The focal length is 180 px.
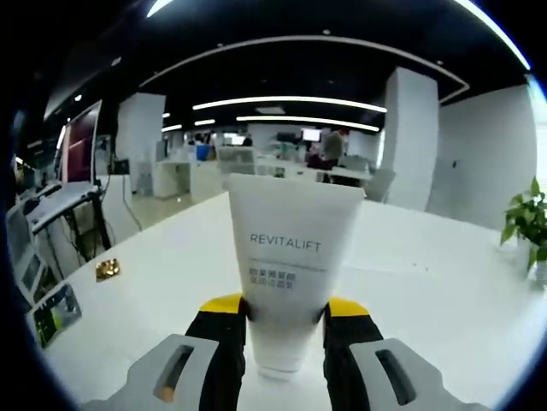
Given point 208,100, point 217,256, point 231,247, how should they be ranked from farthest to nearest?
point 208,100 → point 231,247 → point 217,256

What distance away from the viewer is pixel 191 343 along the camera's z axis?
49 millimetres

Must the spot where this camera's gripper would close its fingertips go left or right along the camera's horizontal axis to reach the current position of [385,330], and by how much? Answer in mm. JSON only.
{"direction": "right", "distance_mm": 126}

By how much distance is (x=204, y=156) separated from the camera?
247.2 centimetres

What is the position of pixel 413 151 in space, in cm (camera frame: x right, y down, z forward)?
(179.7, -88.8, 196.1)

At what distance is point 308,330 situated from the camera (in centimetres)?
9.1

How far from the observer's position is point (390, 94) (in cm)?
207.5

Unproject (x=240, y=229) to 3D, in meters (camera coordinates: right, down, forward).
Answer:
(-0.018, 0.006, 0.074)

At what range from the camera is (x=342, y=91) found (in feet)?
10.783

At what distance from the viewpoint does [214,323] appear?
0.224 feet

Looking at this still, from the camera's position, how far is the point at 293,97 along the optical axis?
360.6 centimetres

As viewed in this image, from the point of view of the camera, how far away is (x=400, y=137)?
6.441 ft

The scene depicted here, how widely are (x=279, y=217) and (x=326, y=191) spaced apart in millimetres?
20

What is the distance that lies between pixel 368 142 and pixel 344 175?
2.795 metres

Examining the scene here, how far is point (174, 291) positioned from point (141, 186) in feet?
13.018

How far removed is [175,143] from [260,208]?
485.8 centimetres

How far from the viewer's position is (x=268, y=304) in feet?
0.272

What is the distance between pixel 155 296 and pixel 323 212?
0.281 metres

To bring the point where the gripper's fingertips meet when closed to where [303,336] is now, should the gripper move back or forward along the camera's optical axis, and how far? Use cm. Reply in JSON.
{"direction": "back", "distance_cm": 3.6}

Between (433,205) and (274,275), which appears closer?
(274,275)

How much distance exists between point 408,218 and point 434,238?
19.0 centimetres

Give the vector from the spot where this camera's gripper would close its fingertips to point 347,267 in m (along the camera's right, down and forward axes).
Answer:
(0.111, 0.049, 0.203)

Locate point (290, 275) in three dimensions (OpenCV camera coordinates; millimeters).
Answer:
(2, 26, 75)

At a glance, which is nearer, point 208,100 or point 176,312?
point 176,312

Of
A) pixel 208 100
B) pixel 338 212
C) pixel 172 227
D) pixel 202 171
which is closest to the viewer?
pixel 338 212

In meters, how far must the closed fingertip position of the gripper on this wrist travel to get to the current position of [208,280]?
0.200

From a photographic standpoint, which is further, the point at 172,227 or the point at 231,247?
the point at 172,227
